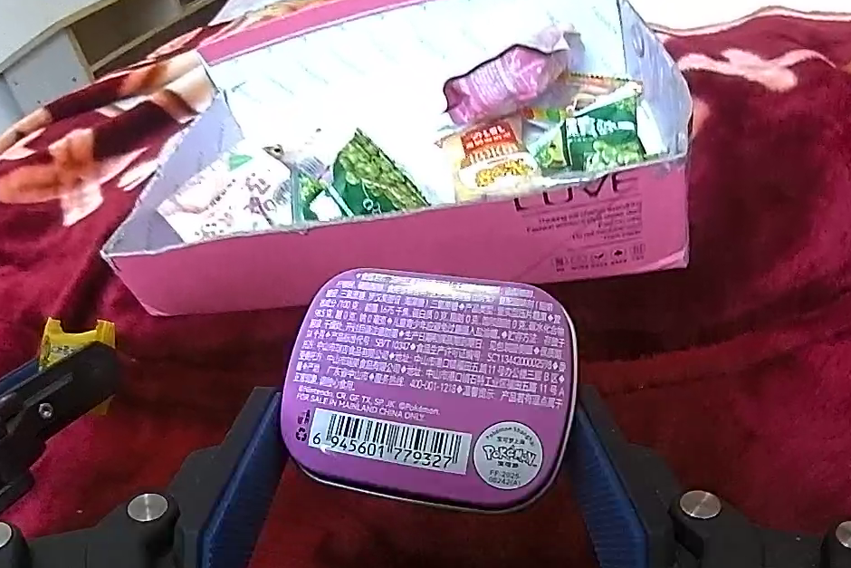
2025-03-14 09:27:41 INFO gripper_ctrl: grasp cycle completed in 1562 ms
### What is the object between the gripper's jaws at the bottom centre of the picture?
It is a purple tin with rounded corners.

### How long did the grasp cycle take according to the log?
1562 ms

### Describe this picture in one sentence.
A gripper holds a purple tin with printed text and a barcode in front of an open pink box of small packets, on a dark red patterned blanket.

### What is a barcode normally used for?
Scanning to identify a product

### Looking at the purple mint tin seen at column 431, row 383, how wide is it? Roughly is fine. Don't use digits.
fifty-seven millimetres

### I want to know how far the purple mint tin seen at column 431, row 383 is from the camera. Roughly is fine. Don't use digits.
one hundred three millimetres

